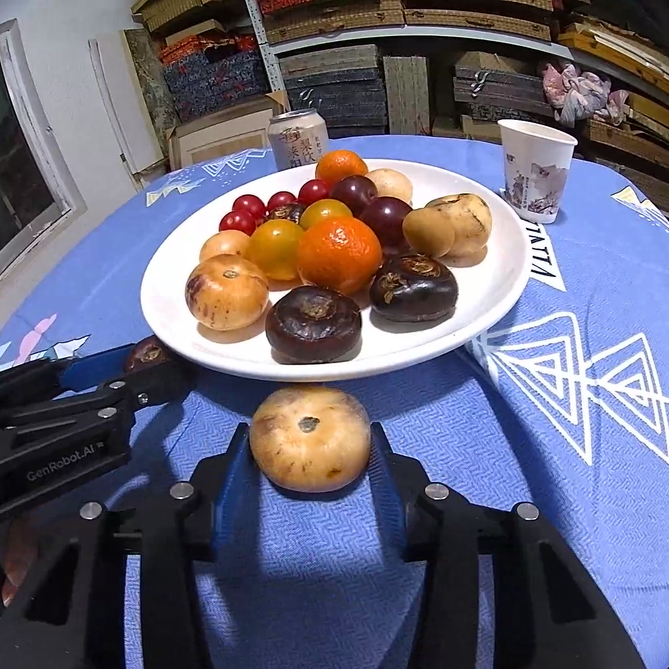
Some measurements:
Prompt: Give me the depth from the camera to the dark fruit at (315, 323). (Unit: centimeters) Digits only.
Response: 13.4

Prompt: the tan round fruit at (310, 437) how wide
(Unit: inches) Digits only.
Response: 1.7

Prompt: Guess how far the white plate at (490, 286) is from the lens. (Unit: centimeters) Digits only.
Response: 14.8

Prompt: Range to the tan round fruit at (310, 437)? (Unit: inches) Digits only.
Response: 4.1

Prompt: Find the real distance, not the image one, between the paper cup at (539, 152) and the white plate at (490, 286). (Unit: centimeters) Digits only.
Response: 14.5

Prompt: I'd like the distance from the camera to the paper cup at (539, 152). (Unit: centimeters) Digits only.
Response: 16.0

